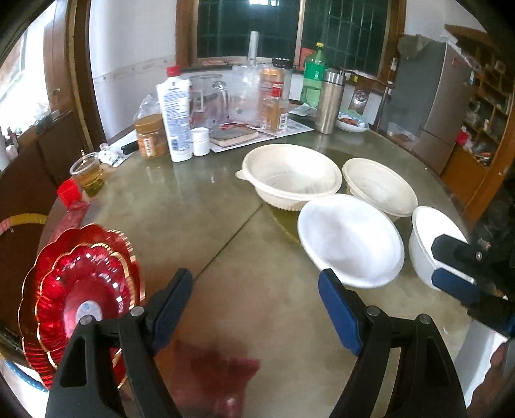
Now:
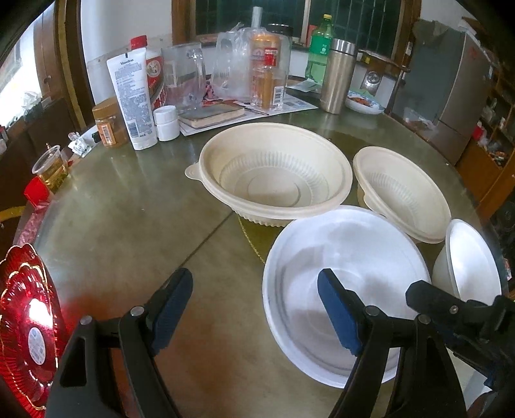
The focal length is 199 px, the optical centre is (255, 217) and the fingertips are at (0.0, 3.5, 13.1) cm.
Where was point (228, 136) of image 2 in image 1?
[257, 153]
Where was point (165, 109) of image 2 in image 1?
[201, 130]
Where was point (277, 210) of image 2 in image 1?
[300, 195]
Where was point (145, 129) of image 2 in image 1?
[185, 145]
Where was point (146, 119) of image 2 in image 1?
[187, 137]
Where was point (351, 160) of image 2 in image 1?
[341, 168]
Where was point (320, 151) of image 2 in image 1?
[319, 163]
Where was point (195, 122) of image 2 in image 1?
[222, 142]
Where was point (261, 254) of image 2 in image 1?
[287, 229]
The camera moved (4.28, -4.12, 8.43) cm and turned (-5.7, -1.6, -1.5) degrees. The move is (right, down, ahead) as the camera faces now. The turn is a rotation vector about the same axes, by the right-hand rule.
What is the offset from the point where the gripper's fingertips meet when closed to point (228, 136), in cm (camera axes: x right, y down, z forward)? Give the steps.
Same point in image 1: (257, 153)
Lens distortion: small
With the camera's turn undone = (257, 153) rotated by (5.7, 1.6, 1.5) degrees = (265, 130)
Disparity in x = 265 - 228 = 37 px
Pixels from centre = 265 - 255 = 10 px
Depth = (focal length * move right - pixels from centre * move ahead) / disparity = (199 * 4.28 - 10 * 8.43) / 37 = (851.72 - 84.3) / 37 = 767.42 / 37 = 20.7 cm
Right of the camera ~ -3.0 cm
Down from the camera ~ -9.1 cm
Offset = (right, down, depth) - fingertips = (-3.0, -9.1, 20.7) - (0.0, 3.5, 13.1) = (-3.0, -12.6, 7.6) cm
Would closing now pinch that exact spot? no
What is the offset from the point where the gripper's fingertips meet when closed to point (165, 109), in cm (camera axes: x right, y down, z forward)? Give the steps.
Same point in image 1: (201, 130)
Lens distortion: too large to triangulate
Depth by eye ~ 24.6 cm
Right of the camera ~ -13.5 cm
Down from the camera ~ -16.3 cm
Offset = (right, down, depth) - fingertips = (-13.5, -16.3, 24.6) - (0.0, 3.5, 13.1) = (-13.5, -19.8, 11.5) cm
Would closing now pinch that exact spot? no
